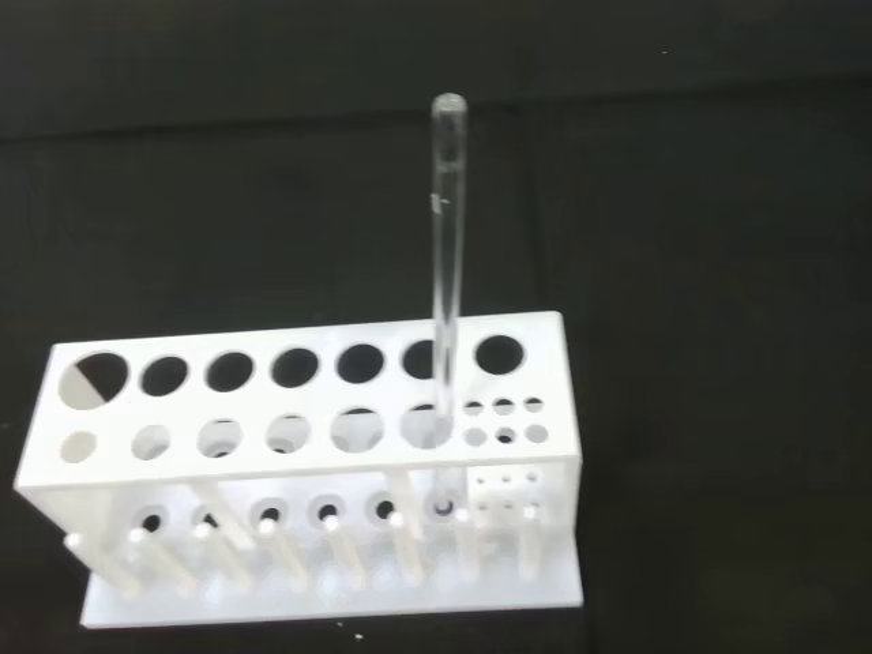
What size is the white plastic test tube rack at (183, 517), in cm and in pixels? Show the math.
Physical size ≈ 22.5 cm
Edge pixels: (15, 485), (579, 458)
Size in pixels = √((579 - 15)² + (485 - 458)²) = 565 px
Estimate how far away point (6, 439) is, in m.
0.45
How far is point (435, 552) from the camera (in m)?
0.39
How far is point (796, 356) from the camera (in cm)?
44.9
